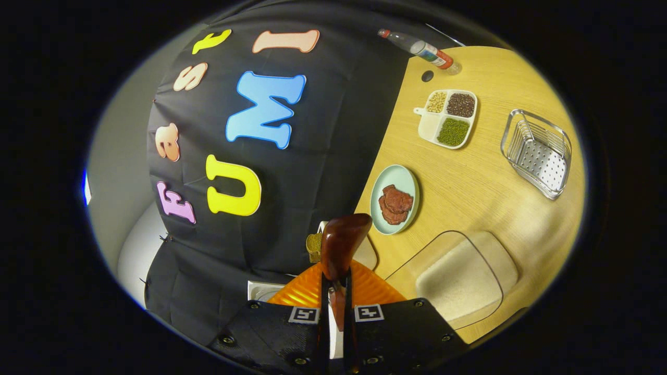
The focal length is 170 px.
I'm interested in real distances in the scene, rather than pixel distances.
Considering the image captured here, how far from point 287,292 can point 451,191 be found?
339mm

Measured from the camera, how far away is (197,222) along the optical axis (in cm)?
75.8

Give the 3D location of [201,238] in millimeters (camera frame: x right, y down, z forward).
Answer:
(-886, 369, 810)

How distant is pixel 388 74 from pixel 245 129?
2.127 ft

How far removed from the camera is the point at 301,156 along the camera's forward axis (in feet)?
2.213

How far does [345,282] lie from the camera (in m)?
0.103

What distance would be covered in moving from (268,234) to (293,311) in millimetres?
877

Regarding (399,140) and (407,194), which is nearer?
(407,194)

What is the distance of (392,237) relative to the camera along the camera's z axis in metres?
0.449

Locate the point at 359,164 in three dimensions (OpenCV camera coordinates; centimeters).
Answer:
(11.2, -12.5, 70.7)

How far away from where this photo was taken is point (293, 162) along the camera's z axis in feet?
2.245

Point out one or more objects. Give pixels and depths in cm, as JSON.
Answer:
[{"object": "wooden spoon", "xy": [341, 245], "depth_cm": 9.2}]

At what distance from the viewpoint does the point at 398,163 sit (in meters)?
0.484

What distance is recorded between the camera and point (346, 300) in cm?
7.6

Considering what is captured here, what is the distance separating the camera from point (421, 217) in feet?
1.162

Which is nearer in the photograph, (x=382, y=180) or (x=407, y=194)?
(x=407, y=194)

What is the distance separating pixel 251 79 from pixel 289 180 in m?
0.544

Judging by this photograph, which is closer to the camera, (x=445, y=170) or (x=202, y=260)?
(x=445, y=170)
